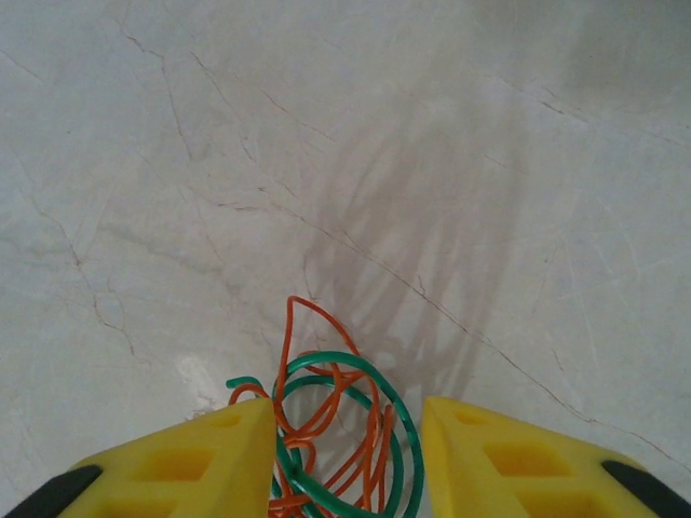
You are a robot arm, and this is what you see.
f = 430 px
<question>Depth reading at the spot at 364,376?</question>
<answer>138 millimetres.</answer>
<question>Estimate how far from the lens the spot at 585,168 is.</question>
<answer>140 millimetres.</answer>
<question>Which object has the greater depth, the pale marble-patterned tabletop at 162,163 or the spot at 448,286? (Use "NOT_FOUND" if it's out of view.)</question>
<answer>The pale marble-patterned tabletop at 162,163.</answer>
